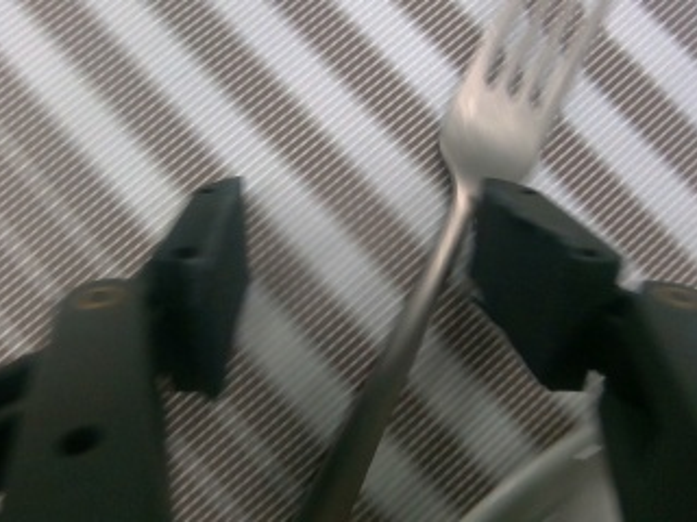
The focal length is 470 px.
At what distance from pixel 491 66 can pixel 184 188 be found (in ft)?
0.264

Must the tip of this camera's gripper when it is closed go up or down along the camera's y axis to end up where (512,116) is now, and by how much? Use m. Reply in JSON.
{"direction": "up", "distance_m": 0.029}

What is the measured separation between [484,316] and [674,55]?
3.21 inches

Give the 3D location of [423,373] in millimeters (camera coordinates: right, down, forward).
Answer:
(18, 27, 114)

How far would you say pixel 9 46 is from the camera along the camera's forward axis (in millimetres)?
116

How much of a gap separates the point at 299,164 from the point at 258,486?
0.257 ft

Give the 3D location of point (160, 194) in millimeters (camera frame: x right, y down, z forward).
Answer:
(-47, -16, 115)

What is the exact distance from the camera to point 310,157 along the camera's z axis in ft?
0.387

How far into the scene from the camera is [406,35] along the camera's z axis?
12.2cm

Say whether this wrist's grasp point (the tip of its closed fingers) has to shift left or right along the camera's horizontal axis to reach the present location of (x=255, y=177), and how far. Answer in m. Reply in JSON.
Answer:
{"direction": "left", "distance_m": 0.024}

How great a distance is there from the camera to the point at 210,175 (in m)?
0.116

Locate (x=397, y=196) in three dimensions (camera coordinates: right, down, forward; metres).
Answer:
(0.012, -0.016, 0.118)

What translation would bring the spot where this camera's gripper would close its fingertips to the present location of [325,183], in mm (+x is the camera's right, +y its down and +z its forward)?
(-6, -15, 10)

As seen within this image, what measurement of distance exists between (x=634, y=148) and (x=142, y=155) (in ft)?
0.397

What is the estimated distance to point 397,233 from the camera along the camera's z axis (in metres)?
0.117

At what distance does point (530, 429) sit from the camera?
0.374 ft

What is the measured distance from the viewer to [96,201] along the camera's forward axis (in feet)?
0.374

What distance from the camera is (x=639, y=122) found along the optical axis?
0.118 metres

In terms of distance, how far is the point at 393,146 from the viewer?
119 mm

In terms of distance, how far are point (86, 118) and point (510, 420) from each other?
12.8 cm

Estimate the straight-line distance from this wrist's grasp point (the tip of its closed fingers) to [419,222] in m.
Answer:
0.016

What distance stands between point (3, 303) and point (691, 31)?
0.595 feet
